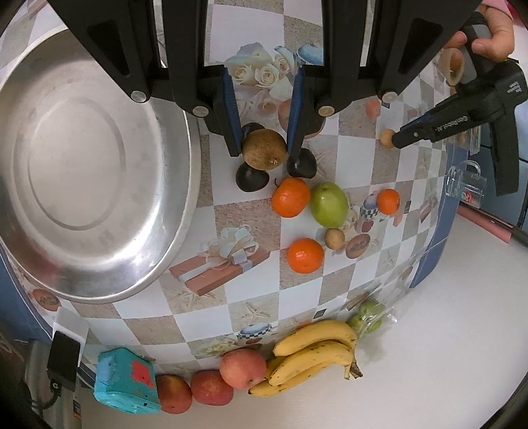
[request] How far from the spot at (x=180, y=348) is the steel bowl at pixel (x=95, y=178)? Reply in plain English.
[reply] Somewhere around 242 millimeters.
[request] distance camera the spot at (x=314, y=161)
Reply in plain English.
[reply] It's 180 millimeters away.
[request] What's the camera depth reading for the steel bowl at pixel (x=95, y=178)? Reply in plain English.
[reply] Estimated at 128 millimeters.
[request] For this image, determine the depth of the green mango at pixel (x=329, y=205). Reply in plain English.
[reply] About 189 millimeters.
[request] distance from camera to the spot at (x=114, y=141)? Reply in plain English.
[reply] Estimated at 125 millimeters.
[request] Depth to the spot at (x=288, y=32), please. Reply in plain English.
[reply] I'd estimate 137 millimeters.
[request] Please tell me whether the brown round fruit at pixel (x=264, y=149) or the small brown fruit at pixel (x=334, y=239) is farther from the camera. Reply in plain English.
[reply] the small brown fruit
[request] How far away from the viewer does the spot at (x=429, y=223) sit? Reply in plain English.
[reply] Approximately 377 millimeters.
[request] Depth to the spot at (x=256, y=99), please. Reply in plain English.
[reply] Roughly 156 millimeters from the viewpoint.
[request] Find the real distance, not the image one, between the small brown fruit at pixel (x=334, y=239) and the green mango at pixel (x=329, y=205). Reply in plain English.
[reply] About 59 millimeters, straight-line.
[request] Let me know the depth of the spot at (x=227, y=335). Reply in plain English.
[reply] 250 millimeters or so.
